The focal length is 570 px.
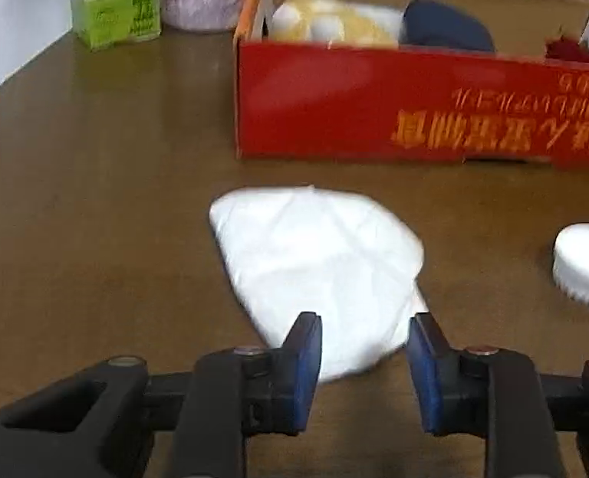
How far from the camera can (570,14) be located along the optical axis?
48.0 cm

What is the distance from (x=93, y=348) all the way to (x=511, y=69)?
251 millimetres

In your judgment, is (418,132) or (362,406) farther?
(418,132)

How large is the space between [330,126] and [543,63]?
125mm

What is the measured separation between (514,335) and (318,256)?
0.287ft

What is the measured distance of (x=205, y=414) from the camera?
3.25 inches

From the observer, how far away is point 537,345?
0.704 feet

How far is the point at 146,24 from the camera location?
50.6cm

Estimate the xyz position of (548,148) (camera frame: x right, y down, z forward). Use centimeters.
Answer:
(15.4, -5.4, 32.1)

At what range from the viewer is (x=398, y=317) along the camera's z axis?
8.46 inches

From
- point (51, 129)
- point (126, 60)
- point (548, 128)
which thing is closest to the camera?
point (548, 128)

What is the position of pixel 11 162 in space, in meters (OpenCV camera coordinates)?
(-0.176, -0.043, 0.322)

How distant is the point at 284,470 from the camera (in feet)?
0.564

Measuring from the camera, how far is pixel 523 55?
50.9cm

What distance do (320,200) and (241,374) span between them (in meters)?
0.175

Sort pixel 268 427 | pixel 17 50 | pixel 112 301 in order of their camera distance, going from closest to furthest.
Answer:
pixel 268 427 → pixel 112 301 → pixel 17 50

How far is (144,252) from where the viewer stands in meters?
0.259

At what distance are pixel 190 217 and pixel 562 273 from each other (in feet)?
0.589

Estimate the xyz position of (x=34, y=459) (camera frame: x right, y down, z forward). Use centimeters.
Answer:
(-3.5, 2.9, 6.6)

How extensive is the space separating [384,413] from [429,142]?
180 mm

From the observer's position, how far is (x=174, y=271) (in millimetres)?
249

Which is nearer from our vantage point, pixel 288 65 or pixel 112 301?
pixel 112 301

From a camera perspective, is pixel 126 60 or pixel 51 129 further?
pixel 126 60
